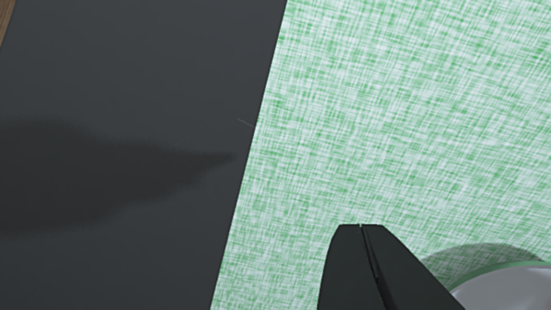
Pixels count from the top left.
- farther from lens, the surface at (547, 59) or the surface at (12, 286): the surface at (12, 286)
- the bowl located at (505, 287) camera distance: 0.301 m
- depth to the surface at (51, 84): 0.233 m
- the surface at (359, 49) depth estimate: 0.213 m
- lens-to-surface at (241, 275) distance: 0.314 m
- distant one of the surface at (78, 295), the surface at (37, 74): the surface at (78, 295)
